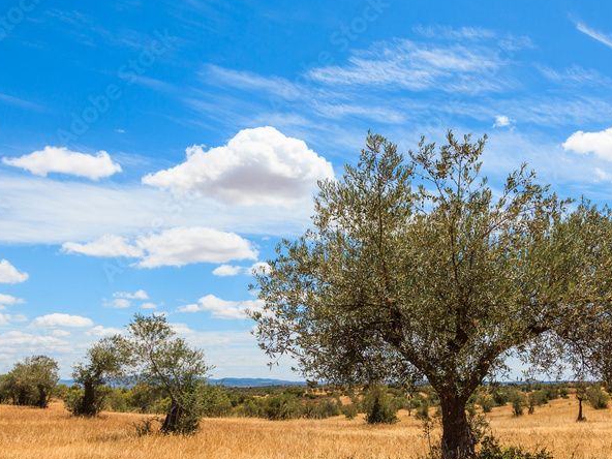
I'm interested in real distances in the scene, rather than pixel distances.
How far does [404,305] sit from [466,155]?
4.00 meters

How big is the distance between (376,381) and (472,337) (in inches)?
143

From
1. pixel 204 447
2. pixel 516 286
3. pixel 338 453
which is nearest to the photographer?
pixel 516 286

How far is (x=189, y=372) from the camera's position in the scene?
33.6 metres

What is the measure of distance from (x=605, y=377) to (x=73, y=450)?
21.4 m

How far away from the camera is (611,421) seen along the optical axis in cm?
4482

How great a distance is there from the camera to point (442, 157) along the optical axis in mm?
12539

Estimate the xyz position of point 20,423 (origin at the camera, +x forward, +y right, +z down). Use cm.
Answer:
(3830, -1912, 1335)

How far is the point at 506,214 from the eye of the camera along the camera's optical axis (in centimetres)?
1253

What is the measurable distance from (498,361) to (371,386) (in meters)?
3.76

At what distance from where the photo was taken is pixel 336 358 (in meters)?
14.1

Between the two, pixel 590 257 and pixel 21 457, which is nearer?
pixel 590 257

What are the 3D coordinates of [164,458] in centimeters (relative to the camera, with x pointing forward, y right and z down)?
(2100, -540, 901)

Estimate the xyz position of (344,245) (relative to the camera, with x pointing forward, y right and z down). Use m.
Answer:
(13.70, 1.07, 0.44)

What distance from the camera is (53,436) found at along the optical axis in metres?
29.1

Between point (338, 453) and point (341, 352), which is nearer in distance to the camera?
point (341, 352)

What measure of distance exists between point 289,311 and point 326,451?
32.8 feet

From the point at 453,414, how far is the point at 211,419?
4000 centimetres

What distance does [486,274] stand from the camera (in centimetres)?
1133

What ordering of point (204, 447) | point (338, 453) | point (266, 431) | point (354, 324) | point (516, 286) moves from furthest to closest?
point (266, 431), point (204, 447), point (338, 453), point (354, 324), point (516, 286)

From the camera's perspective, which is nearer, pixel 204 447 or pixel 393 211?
pixel 393 211

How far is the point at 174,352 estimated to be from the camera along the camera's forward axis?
3320cm

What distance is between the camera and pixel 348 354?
45.9ft
